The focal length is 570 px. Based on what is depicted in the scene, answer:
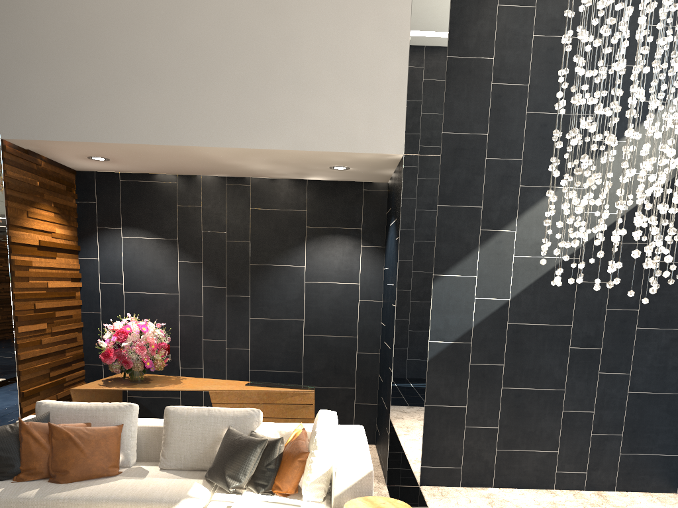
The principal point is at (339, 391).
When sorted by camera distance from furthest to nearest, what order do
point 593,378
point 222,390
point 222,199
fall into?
point 222,199
point 222,390
point 593,378

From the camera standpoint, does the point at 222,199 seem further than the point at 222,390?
Yes

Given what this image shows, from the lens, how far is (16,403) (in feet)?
16.2

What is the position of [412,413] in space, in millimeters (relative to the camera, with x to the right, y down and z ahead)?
(639, 199, 4986)

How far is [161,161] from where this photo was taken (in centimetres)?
518

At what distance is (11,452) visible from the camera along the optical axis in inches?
146

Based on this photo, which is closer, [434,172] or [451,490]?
[434,172]

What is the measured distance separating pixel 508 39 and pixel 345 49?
1269 millimetres

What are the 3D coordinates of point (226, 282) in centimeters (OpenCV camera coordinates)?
(-119, -114, 603)

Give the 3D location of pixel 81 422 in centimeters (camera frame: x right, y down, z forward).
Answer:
(-181, 22, 401)

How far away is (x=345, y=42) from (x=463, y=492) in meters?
3.78

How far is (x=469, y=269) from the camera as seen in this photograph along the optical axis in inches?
187

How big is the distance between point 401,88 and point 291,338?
265 centimetres

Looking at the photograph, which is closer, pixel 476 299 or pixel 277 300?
pixel 476 299

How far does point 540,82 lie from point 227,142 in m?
2.52

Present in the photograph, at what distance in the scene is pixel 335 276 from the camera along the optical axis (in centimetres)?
603

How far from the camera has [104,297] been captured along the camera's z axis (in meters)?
6.04

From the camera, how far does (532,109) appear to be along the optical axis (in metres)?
4.54

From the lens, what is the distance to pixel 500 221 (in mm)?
4693

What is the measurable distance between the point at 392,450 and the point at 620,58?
321 centimetres

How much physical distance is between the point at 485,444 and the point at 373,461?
121 cm

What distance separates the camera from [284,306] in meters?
6.08

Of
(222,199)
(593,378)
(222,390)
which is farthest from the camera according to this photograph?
(222,199)
